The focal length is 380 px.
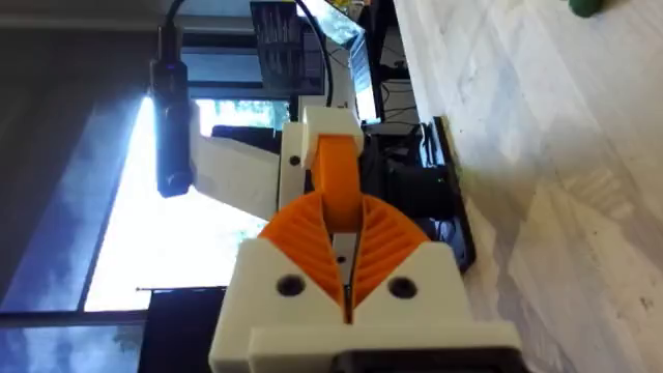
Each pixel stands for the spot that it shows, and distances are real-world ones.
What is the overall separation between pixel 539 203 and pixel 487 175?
0.283 ft

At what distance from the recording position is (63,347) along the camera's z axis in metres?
2.122

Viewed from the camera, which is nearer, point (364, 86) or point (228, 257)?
point (364, 86)

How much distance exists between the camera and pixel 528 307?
0.296 m

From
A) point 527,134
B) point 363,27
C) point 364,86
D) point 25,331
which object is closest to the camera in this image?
point 527,134

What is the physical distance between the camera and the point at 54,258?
230.9 cm

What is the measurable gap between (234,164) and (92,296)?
95.44 inches

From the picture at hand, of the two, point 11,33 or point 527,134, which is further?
point 11,33

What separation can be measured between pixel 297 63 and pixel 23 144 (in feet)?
6.911

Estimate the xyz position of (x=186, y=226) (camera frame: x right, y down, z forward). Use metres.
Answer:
(-0.984, 0.303, 2.507)

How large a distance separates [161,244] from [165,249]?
0.048 meters

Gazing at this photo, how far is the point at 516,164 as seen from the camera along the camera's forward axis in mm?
316

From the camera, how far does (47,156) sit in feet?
8.649

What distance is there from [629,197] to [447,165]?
0.249 meters

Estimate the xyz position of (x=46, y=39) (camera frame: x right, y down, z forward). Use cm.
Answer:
(-242.9, -118.5, 316.5)

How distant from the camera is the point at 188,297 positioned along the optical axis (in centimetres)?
198.1

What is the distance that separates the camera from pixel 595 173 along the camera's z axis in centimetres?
22.8

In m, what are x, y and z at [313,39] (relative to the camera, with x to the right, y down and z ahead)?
(-0.117, -0.741, 1.986)

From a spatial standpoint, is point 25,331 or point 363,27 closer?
point 363,27

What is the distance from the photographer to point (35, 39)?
315.1 cm

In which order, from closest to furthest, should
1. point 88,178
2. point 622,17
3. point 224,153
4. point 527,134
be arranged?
point 622,17, point 527,134, point 224,153, point 88,178

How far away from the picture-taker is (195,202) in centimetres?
260.2

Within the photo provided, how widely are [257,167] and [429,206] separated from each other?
0.699 ft
